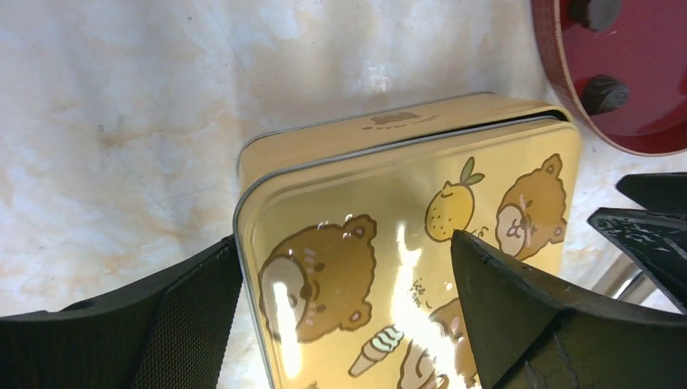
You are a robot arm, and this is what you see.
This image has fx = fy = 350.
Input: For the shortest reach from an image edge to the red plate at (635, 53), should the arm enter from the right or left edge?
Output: right
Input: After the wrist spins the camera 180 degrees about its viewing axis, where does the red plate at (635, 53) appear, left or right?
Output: left
